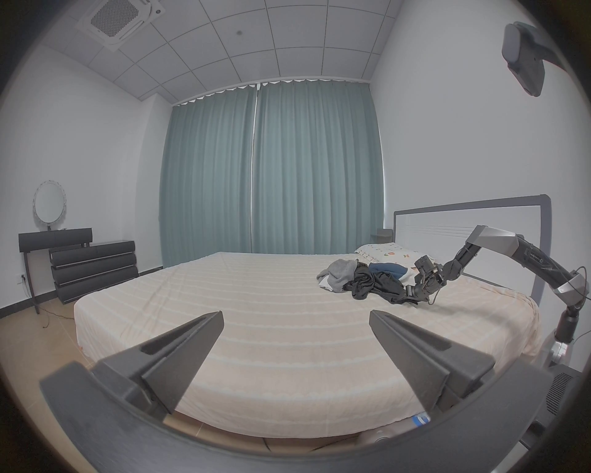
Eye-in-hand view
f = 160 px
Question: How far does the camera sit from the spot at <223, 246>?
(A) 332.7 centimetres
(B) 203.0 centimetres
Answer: (B) 203.0 centimetres

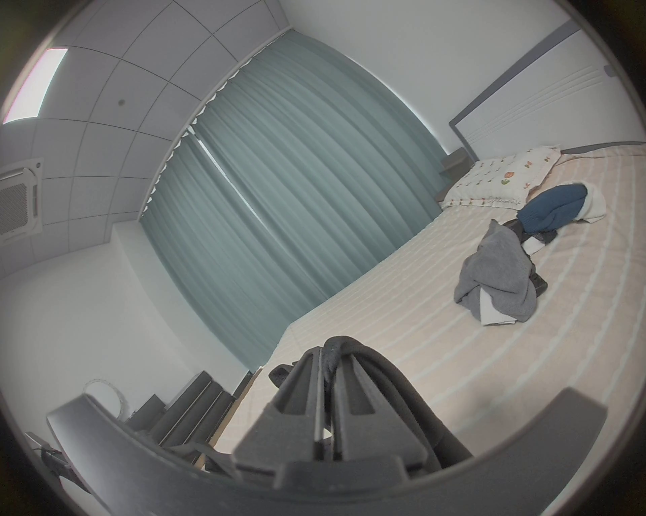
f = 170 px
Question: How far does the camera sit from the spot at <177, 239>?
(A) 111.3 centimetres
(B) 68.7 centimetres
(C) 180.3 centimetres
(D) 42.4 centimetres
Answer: (C) 180.3 centimetres

